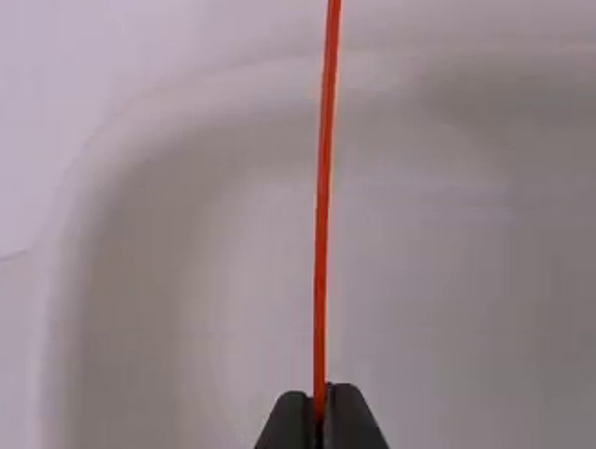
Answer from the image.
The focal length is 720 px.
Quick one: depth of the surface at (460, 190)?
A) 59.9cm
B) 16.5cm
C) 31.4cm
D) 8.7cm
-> B
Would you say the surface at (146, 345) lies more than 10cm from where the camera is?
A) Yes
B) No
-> A
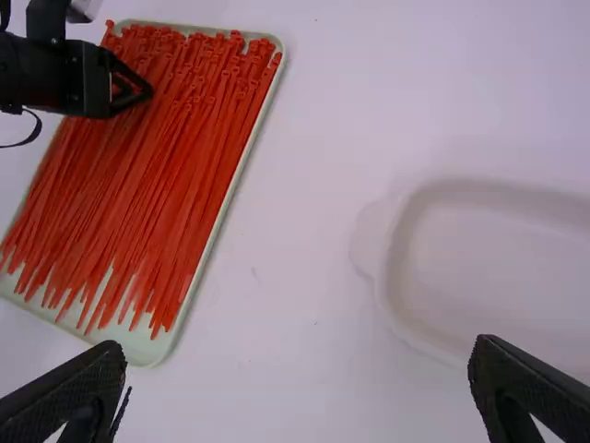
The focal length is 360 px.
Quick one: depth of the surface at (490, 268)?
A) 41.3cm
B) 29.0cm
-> B
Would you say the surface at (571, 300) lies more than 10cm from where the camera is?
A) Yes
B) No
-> A
